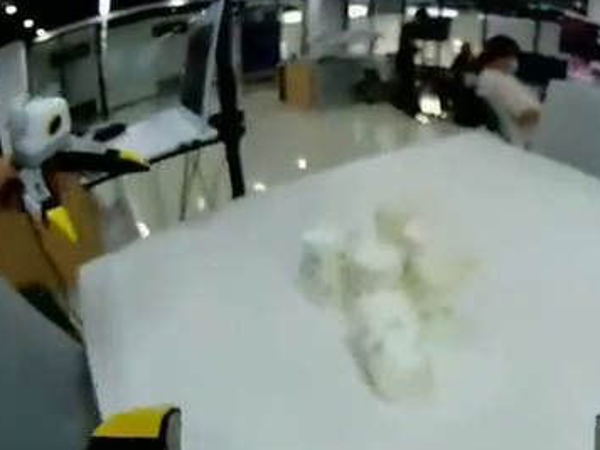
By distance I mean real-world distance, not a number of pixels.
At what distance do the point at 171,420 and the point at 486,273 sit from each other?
0.46 m

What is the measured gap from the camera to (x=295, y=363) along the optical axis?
0.35 metres

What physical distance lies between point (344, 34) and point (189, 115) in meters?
5.27

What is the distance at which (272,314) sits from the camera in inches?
16.79

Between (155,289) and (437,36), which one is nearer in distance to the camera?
(155,289)

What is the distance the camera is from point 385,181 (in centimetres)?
76.1

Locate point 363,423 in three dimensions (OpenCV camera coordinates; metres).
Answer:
(0.050, 0.178, 0.282)

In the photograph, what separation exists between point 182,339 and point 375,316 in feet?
0.77

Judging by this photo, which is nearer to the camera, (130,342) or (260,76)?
(130,342)

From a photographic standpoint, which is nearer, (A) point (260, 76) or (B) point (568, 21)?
(B) point (568, 21)

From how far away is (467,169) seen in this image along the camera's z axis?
0.81 meters

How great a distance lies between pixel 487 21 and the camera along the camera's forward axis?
14.189 feet

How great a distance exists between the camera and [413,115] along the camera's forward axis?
15.918 ft

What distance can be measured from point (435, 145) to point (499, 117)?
1.33 metres

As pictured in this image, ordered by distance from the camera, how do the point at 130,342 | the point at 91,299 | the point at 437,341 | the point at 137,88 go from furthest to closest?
the point at 137,88 > the point at 91,299 > the point at 130,342 > the point at 437,341

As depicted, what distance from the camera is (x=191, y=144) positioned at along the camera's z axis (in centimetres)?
61.0

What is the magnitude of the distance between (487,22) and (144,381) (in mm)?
5987

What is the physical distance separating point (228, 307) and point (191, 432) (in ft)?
0.59

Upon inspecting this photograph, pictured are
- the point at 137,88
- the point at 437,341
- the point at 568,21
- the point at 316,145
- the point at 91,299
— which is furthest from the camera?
the point at 137,88

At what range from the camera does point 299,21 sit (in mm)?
5107

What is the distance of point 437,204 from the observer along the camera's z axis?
0.65 meters

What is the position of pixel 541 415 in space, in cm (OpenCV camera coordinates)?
(22.2, 18.2, 24.6)

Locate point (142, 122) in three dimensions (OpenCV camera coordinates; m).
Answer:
(-0.435, -0.277, 0.873)
